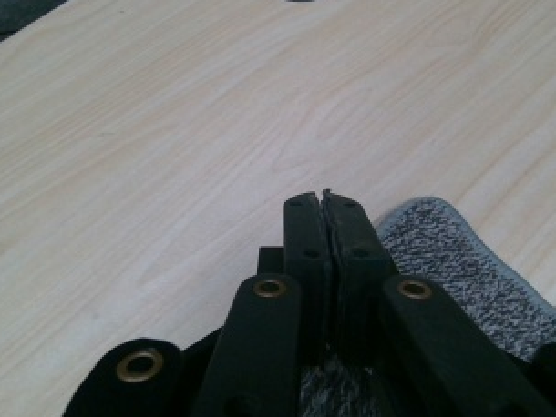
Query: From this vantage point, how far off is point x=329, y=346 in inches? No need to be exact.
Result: About 4 inches
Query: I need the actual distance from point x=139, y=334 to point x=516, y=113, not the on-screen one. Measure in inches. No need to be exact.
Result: About 7 inches
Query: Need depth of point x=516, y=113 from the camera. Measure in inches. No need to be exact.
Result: About 7 inches
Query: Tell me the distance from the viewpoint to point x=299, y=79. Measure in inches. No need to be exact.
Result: About 8 inches
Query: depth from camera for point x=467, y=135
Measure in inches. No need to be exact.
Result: About 7 inches
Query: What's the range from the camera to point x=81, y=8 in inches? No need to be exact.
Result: About 9 inches
